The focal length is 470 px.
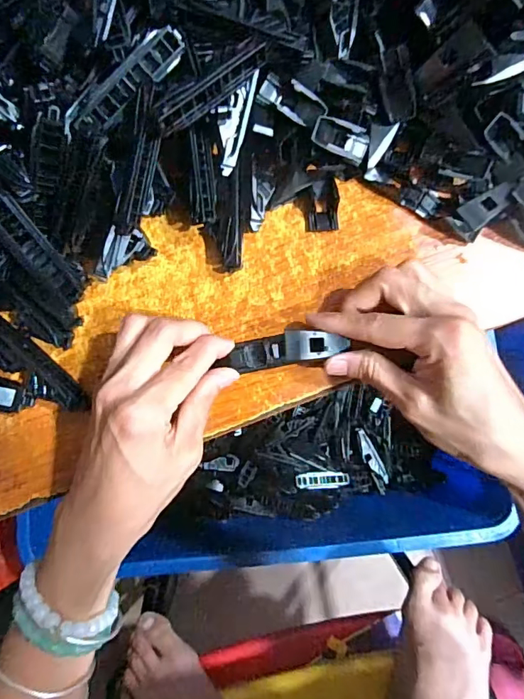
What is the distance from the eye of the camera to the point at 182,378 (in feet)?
0.815

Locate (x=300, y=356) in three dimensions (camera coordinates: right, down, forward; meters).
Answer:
(0.022, 0.003, 0.275)

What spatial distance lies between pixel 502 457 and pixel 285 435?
1.446 feet

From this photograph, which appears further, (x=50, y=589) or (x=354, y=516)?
(x=354, y=516)

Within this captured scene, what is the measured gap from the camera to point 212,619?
0.829 m

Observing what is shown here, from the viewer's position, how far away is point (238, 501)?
673mm

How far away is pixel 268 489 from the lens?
2.204 ft

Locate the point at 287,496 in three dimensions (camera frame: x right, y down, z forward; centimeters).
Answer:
(3.2, 19.5, 67.2)

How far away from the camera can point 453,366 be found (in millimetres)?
238

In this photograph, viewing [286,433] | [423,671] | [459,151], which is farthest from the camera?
[286,433]

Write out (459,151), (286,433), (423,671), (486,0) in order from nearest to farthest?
(486,0) → (459,151) → (423,671) → (286,433)

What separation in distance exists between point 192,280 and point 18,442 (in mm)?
145

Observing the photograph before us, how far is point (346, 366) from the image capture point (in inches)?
10.84

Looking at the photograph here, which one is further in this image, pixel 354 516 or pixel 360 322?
pixel 354 516

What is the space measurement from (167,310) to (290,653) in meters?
0.458

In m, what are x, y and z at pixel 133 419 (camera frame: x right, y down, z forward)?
(-0.062, 0.033, 0.228)

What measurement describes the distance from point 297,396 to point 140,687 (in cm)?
35.8

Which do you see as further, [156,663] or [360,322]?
[156,663]

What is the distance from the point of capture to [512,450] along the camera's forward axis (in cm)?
24.5

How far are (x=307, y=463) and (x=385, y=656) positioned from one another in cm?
23.1

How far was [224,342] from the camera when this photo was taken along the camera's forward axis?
274 millimetres

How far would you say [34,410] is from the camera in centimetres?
28.7
